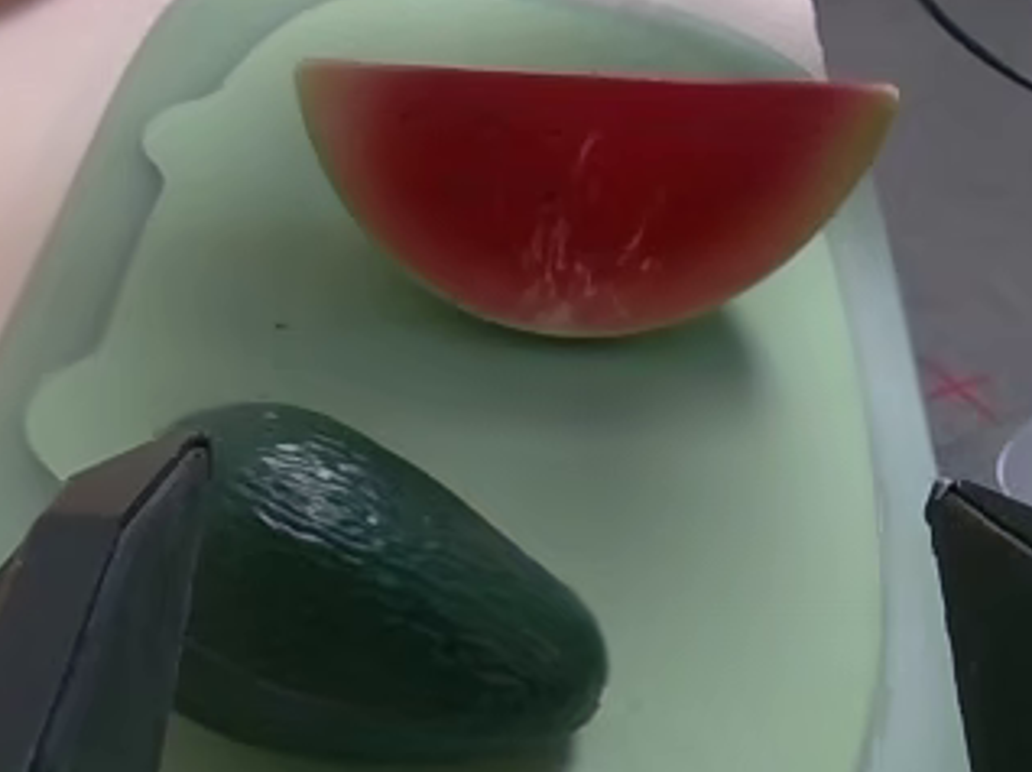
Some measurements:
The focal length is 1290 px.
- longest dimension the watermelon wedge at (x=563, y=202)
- ~0.112m
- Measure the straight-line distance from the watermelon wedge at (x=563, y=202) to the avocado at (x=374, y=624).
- ~0.119m
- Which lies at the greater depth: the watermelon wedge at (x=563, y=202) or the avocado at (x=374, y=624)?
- the watermelon wedge
